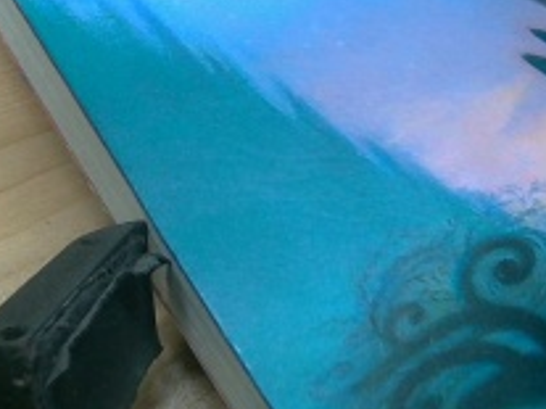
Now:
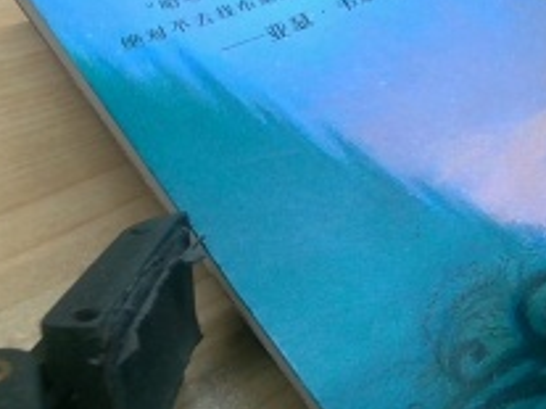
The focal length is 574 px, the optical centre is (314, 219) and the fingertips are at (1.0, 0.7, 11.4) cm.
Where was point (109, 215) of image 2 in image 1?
[22, 184]
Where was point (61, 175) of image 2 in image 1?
out of view
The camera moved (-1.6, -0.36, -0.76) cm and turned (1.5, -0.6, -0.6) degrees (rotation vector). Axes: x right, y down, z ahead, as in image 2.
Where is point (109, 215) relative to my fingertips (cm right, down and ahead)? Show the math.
In image 1: (22, 184)
Lens distortion: small
With the camera's turn undone = (22, 184) rotated by (-1.5, 0.6, 0.6) degrees = (30, 196)
Shift in x = 30 − 109 = -79 px
Pixels from centre = 30 − 314 = -284 px
Depth = (focal length × move right − pixels from centre × move ahead) / shift = (574 × (-1.6) − (-284) × (-0.76)) / (-79) = (-918.4 − 215.84) / (-79) = -1134.24 / (-79) = 14.4 cm
Right of the camera = (x − centre x) × depth / focal length = (109 − 314) × 14.4 / 574 = -5.1 cm
Down from the camera = (y − centre y) × depth / focal length = (215 − 219) × 14.4 / 574 = -0.1 cm
Offset = (right, down, depth) − fingertips = (-5.1, -0.1, 14.4) − (1.0, 0.7, 11.4) = (-6.1, -0.8, 3.0) cm
Between the fingers? no
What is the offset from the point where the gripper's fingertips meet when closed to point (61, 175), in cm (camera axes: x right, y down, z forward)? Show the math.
In image 1: out of view, so can't triangulate
Depth by eye ≈ 13.9 cm
Right of the camera = (x − centre x) × depth / focal length = (61 − 314) × 13.9 / 574 = -6.1 cm
Down from the camera = (y − centre y) × depth / focal length = (175 − 219) × 13.9 / 574 = -1.1 cm
Offset = (right, down, depth) − fingertips = (-6.1, -1.1, 13.9) − (1.0, 0.7, 11.4) = (-7.1, -1.8, 2.5) cm
Between the fingers? no
